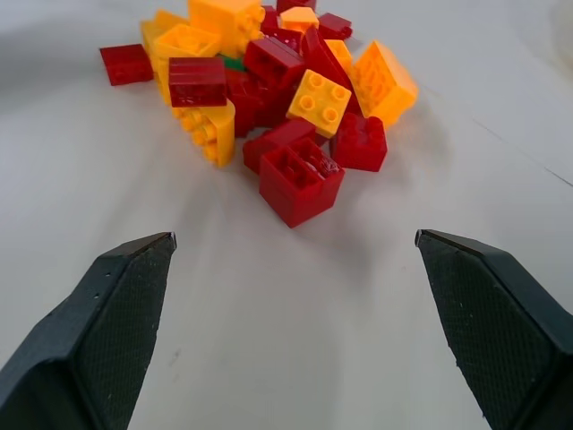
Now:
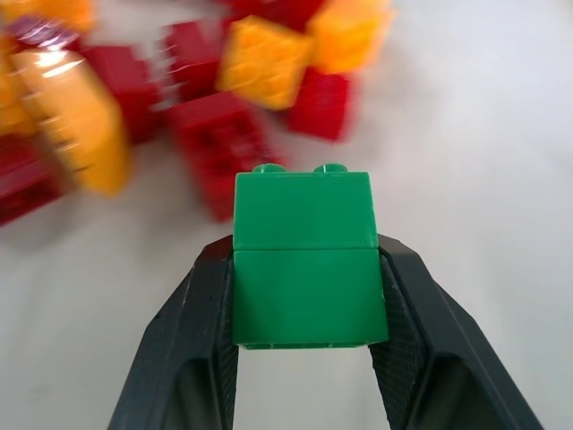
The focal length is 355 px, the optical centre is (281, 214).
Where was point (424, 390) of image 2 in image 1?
on the gripper
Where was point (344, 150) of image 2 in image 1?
[380, 177]
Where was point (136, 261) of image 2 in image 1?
[225, 265]
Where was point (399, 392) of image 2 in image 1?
on the gripper
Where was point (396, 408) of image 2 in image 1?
on the gripper
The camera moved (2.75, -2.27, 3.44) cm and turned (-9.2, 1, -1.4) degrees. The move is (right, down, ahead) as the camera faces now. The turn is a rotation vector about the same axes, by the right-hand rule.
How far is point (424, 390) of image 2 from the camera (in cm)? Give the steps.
In image 1: it moves with the camera, so can't triangulate
Depth by eye ~ 6.1 cm
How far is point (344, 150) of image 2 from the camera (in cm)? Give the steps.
In image 1: (380, 177)
Lens distortion: small
With the camera's turn undone = (380, 177) rotated by (9.2, -1, 1.4) degrees = (378, 121)
Parallax in x = 378 - 344 = 34 px
Pixels from centre = 378 - 281 = 97 px
Depth = (focal length * move right - pixels from centre * move ahead) / parallax = (355 * 2.75 - 97 * 3.44) / 34 = (976.25 - 333.68) / 34 = 642.57 / 34 = 18.9 cm
